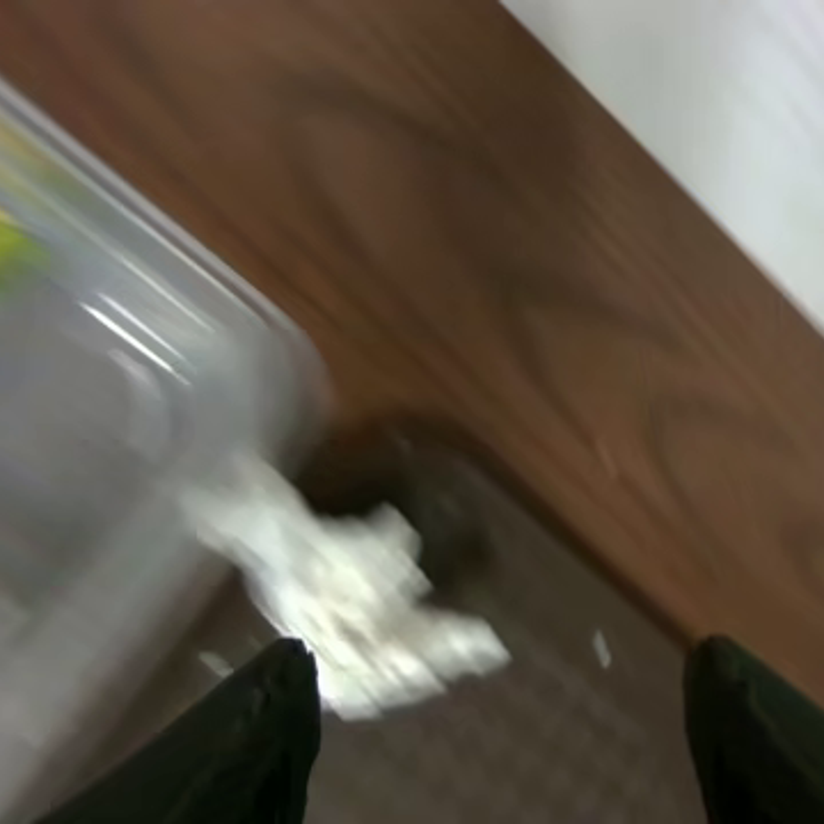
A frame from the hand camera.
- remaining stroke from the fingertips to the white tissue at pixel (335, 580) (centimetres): 13.0
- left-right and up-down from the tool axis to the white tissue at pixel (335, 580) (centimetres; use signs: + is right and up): (-5.3, -9.0)
